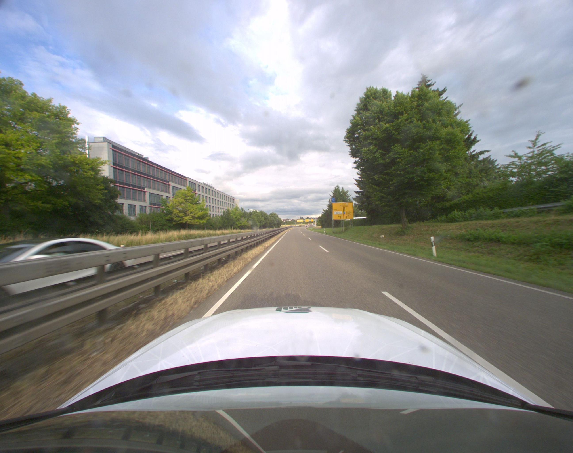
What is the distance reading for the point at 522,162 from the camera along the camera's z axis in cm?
1669

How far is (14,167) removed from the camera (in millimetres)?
14044

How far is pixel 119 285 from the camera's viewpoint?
3.14 metres

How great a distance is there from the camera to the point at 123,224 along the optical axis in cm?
3292

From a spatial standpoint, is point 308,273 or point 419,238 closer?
point 308,273

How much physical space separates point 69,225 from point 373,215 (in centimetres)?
4611

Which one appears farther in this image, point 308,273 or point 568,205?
point 568,205

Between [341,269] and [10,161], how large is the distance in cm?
2186

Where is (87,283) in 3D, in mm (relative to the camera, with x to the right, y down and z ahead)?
(-3047, 872, 3224)

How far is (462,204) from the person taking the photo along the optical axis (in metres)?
21.2

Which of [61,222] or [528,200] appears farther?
[61,222]

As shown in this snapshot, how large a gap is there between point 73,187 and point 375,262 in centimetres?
2763

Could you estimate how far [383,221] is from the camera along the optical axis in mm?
39346

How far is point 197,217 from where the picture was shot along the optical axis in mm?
48985

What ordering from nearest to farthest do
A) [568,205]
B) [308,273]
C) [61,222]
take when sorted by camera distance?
[308,273], [568,205], [61,222]

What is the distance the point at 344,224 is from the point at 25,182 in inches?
2444

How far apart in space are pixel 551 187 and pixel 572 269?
447 inches

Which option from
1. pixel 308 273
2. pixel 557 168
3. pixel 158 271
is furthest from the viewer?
pixel 557 168

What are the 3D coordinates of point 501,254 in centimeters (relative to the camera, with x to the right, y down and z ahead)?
(977, 133, 994)

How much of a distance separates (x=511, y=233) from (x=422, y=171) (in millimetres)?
6918

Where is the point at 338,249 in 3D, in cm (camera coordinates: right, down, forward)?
(304, 154, 1359)

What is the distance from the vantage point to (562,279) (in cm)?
582

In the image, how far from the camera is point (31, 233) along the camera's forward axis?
17611 mm
